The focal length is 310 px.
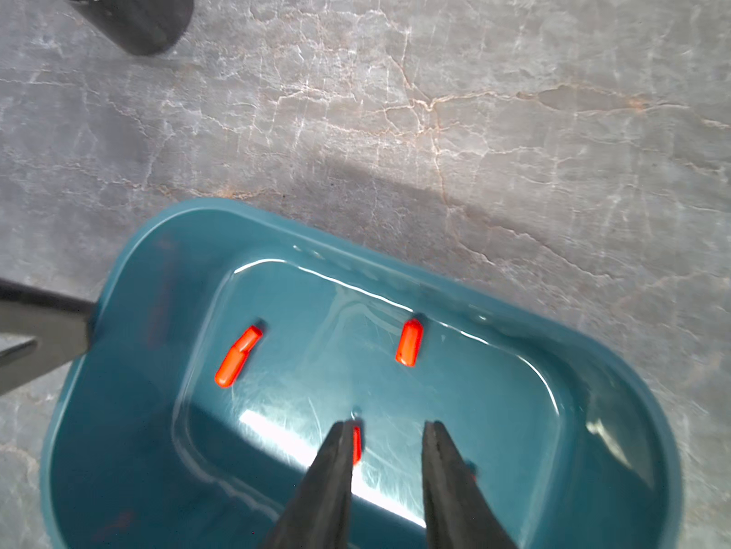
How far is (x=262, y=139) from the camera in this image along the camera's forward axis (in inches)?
8.37

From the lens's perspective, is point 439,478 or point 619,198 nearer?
point 439,478

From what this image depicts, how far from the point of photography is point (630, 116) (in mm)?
172

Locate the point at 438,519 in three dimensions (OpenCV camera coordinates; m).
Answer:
(0.016, 0.051, 0.069)

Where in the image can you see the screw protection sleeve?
(356,444)

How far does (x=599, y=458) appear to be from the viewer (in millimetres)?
137

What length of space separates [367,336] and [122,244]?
18.3 cm

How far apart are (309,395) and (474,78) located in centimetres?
21.1

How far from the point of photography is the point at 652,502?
4.17 inches

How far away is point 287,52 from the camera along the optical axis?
0.705ft

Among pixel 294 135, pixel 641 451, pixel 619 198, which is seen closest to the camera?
pixel 641 451

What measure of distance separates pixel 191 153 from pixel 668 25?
0.315 meters

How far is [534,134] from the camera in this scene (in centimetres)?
18.1

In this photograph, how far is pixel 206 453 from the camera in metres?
0.196

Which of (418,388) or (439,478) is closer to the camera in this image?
(439,478)

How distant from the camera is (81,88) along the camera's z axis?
0.245 m

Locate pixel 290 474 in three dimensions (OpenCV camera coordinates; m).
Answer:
(-0.043, 0.109, 0.187)

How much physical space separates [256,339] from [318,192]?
9.5 cm
